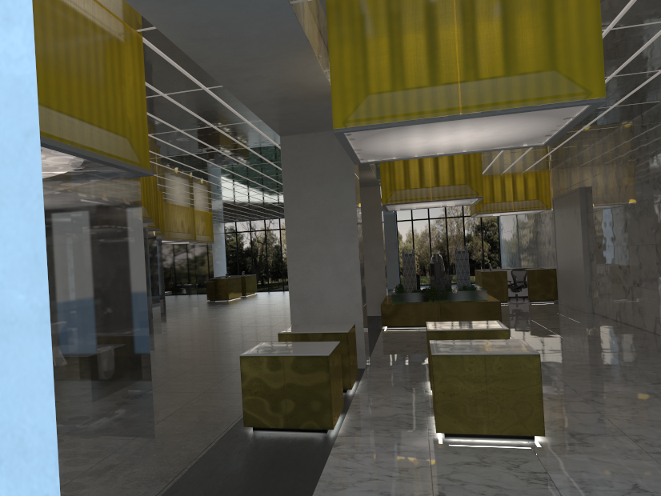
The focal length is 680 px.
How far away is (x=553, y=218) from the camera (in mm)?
32713

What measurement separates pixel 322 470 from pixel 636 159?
1655 cm

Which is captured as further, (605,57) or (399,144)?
(605,57)

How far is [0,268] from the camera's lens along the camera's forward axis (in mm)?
816

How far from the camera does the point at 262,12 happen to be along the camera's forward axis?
796 centimetres

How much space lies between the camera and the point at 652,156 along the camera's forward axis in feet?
66.5

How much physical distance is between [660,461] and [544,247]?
28463 mm

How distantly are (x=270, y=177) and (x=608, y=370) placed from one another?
15.9 meters

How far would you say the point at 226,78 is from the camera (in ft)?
34.7

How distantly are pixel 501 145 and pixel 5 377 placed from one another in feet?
38.1

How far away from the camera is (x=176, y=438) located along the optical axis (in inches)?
378

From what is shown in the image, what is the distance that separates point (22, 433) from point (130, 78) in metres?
9.12

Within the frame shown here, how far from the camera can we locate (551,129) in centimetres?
1071

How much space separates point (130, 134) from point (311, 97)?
4.21m

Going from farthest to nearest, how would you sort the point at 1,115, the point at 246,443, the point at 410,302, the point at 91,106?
the point at 410,302 > the point at 246,443 > the point at 91,106 > the point at 1,115

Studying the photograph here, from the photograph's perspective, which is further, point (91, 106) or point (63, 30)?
point (91, 106)

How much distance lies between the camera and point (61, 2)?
7.31m

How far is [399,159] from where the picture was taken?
40.8ft

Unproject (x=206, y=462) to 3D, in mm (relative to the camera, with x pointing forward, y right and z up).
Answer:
(8451, -1537, -2713)

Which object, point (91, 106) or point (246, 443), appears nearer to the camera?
point (91, 106)

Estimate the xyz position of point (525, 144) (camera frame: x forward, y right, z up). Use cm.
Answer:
(1204, 301, 165)

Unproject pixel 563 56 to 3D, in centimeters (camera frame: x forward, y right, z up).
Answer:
(892, 263, 223)

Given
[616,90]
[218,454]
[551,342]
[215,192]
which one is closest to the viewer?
[218,454]
